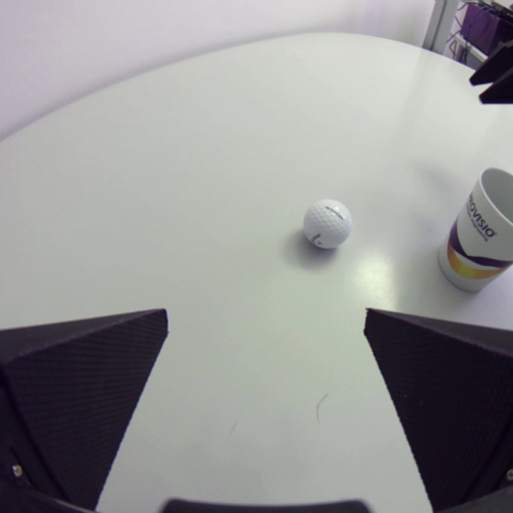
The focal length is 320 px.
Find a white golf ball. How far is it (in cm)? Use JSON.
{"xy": [326, 219], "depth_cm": 26.8}
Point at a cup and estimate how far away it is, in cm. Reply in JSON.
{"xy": [501, 221], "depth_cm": 19.9}
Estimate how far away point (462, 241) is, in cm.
24.7
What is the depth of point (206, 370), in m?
0.218
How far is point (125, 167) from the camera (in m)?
0.348
